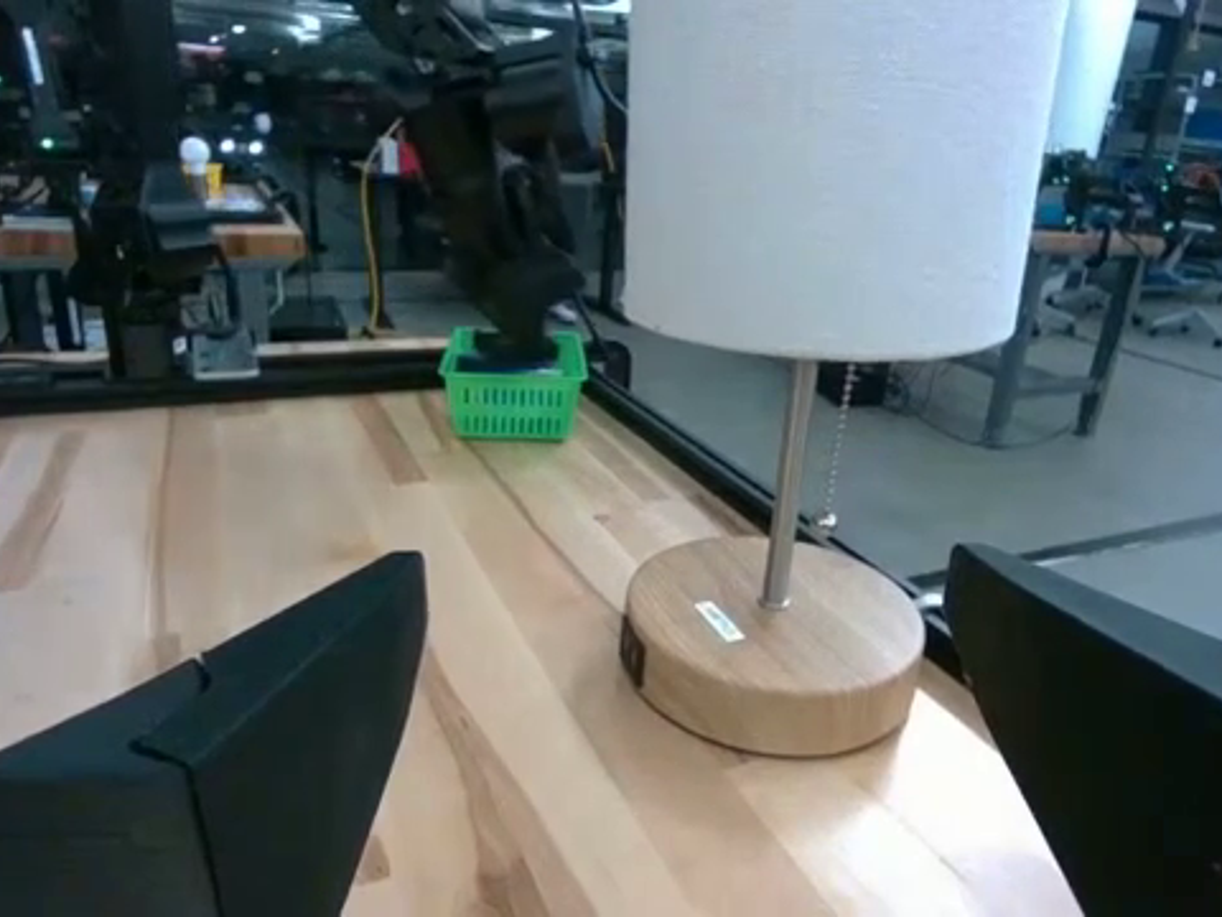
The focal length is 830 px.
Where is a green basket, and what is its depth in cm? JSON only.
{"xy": [507, 406], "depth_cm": 64.1}
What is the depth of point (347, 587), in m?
0.093
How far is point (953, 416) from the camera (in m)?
3.624
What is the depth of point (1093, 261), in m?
3.114
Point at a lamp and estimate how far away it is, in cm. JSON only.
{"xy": [841, 126], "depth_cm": 25.1}
